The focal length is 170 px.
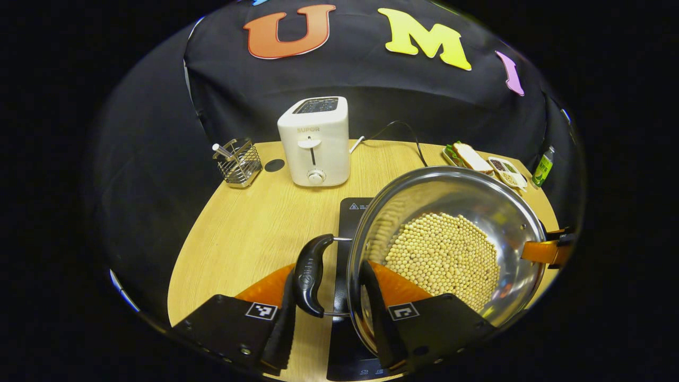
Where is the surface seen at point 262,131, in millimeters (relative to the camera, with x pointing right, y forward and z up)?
(-262, 512, 242)

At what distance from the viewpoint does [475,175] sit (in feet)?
0.590

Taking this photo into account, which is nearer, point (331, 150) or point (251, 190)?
point (331, 150)

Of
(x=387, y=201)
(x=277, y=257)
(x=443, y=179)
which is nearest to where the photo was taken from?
(x=387, y=201)

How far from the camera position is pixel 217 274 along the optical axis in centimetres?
19.2

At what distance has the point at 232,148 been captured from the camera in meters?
0.315

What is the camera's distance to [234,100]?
0.406 meters

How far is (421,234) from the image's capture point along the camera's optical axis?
0.199 metres

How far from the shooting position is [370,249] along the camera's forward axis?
0.531 feet

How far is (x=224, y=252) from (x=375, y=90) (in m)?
0.596

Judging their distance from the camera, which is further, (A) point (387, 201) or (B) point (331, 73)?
(B) point (331, 73)

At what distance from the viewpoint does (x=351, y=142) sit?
1.552 feet

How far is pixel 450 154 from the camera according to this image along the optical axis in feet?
1.297

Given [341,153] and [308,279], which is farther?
[341,153]

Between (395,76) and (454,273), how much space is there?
57.3 cm

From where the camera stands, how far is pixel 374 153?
43.5 cm

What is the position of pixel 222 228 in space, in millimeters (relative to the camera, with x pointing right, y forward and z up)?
(-217, 258, -75)

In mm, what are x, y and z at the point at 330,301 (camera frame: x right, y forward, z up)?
(-9, 164, -147)

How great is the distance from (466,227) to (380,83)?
1.615 ft

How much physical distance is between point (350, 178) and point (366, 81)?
1.167ft

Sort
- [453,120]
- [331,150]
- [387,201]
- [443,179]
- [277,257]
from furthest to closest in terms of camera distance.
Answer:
[453,120], [331,150], [277,257], [443,179], [387,201]

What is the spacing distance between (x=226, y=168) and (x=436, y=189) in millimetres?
372

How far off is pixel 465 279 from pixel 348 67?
0.607 metres
